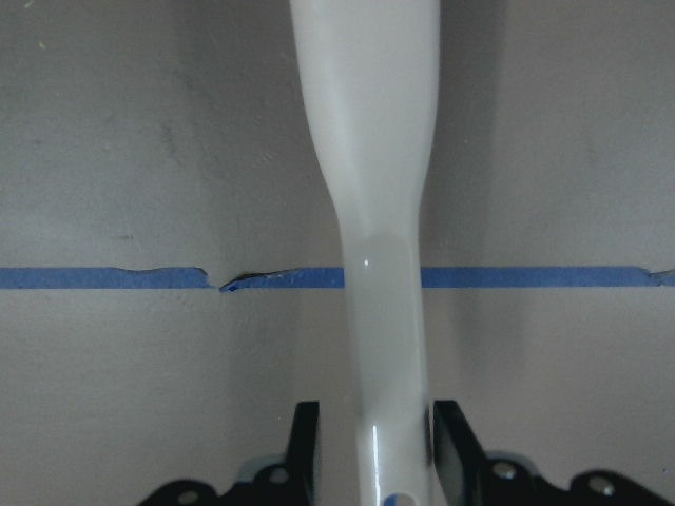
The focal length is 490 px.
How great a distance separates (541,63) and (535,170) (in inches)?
1.56

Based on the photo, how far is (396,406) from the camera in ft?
0.47

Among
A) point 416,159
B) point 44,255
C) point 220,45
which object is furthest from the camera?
point 44,255

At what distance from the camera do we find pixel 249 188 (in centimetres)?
19.4

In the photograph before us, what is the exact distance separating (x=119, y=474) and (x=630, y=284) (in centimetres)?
26.5

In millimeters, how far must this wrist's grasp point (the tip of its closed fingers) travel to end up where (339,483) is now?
118

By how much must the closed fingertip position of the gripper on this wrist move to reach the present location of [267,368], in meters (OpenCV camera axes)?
(-0.046, -0.005, 0.068)

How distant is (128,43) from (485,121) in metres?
0.13

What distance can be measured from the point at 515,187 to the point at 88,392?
0.21m

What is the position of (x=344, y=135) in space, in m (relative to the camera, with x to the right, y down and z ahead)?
(0.001, -0.032, 0.130)

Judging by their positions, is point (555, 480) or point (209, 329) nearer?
point (209, 329)

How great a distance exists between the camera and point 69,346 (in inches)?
8.71

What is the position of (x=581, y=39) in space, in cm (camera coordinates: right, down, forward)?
(8.7, -7.7, 17.5)

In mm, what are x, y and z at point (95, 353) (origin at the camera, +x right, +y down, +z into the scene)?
(-111, 45, 223)

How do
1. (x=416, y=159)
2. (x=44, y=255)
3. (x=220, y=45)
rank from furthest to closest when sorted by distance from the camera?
(x=44, y=255) > (x=220, y=45) > (x=416, y=159)

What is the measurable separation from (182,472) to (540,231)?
0.694ft

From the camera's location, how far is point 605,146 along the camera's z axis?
19.1 cm

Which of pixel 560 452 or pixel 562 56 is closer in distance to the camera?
pixel 562 56

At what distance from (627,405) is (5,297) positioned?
29.5 cm

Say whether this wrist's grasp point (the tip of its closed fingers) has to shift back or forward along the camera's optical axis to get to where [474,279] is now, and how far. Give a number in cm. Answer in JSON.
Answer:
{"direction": "forward", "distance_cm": 5.2}

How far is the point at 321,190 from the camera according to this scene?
0.20 m

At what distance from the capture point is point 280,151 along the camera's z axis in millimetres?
189

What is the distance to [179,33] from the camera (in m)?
0.17

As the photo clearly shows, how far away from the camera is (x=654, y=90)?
18.3cm

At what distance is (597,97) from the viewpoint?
183 millimetres

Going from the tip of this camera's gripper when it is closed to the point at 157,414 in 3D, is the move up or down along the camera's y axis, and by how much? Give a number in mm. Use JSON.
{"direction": "down", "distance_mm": 20}

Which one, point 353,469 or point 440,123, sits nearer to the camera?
point 440,123
